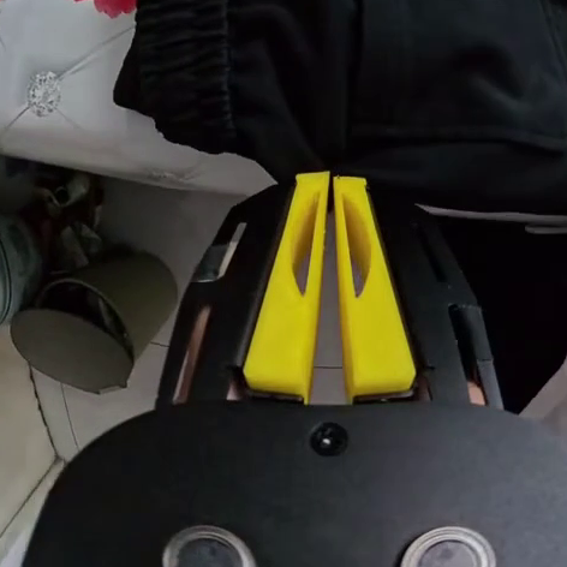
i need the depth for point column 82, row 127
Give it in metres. Roughly 0.225 metres from the viewpoint.
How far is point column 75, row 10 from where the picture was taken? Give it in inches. The depth is 7.5 inches.
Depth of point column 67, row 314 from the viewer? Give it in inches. It's 27.5 inches away.
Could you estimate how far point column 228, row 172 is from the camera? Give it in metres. Somewhere near 0.243 metres.
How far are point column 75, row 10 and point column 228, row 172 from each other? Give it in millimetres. Approximately 196 millimetres.
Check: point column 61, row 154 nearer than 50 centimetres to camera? yes
